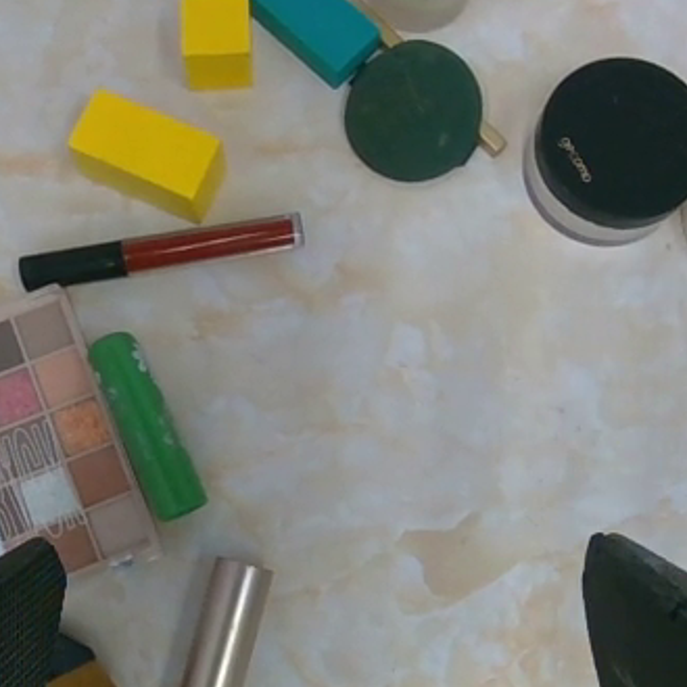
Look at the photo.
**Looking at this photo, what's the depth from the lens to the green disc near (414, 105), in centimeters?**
33.9

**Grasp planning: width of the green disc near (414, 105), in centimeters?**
5.1

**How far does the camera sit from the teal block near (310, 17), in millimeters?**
340

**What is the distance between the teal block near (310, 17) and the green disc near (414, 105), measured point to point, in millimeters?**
52

